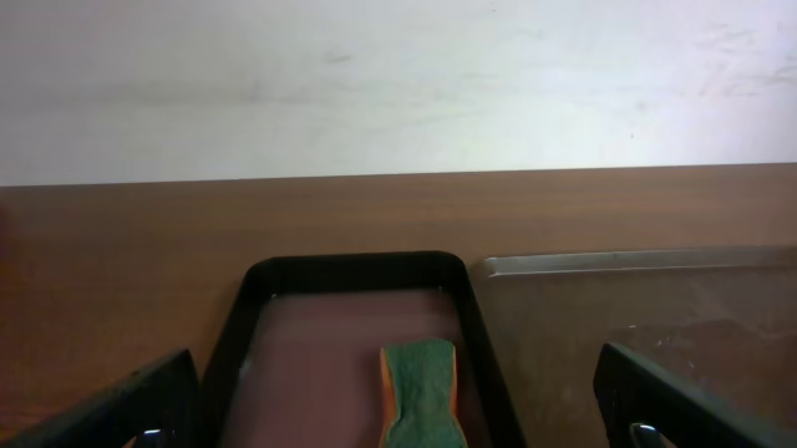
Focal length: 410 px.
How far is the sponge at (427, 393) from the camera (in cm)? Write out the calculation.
Physical size ≈ 4.7 cm
Edge pixels: (384, 393), (456, 393)
Apparent size = 456 − 384 = 72 px
Depth = focal length × physical size ÷ apparent size = 410 × 4.7 ÷ 72 = 26.8 cm
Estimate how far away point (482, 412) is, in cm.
27.2
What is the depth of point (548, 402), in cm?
27.6
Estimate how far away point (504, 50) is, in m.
0.545
